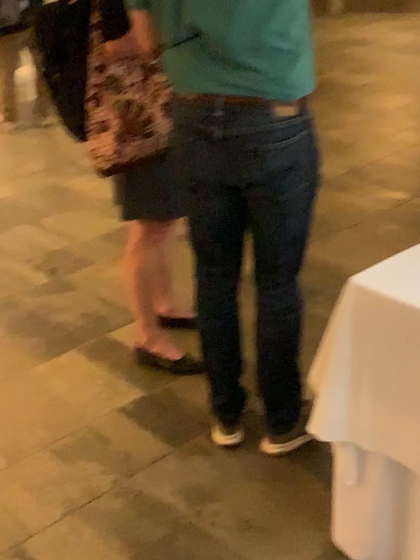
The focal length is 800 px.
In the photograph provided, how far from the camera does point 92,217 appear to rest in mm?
4227

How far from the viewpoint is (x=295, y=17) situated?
180 cm

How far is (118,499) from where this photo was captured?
2.20 m

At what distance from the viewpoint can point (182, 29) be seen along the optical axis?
2.03 meters

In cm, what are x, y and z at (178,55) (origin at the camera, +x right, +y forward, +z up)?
(-8, 206, 58)

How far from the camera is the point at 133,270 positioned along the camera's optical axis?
349 centimetres

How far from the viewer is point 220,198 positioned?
2.26 metres

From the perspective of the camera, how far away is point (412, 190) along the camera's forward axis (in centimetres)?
416

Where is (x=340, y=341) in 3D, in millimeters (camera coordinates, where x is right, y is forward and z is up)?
(294, 1787, -138)

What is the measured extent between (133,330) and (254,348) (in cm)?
90

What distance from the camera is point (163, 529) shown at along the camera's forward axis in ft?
6.81

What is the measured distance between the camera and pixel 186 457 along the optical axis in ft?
7.69

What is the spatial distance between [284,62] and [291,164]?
9.6 inches

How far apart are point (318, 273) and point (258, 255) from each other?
0.57ft

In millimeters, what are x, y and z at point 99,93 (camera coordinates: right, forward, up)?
(-315, 2322, 536)
